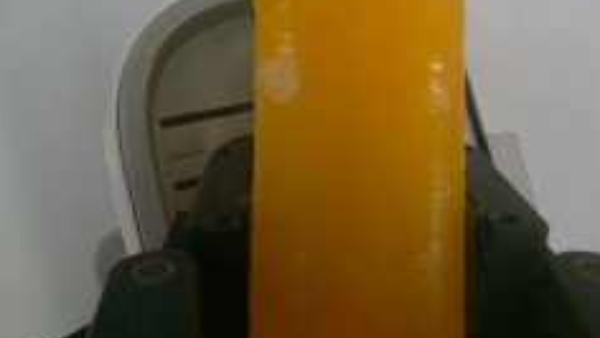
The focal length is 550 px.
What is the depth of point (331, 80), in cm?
7.7
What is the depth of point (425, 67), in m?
0.076
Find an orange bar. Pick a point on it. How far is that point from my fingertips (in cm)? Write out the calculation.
Where the fingertips would meet: at (337, 192), depth ≈ 11.2 cm
Orange bar: at (357, 265), depth ≈ 7.6 cm
Ahead = object depth − fingertip depth = 7.6 − 11.2 = -3.6 cm
Right of the fingertips ≈ 0.0 cm
Down from the fingertips ≈ 0.7 cm
Straight-line distance = √(ahead² + right² + down²) = √((-3.6)² + 0.0² + 0.7²) = 3.7 cm
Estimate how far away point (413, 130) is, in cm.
7.6
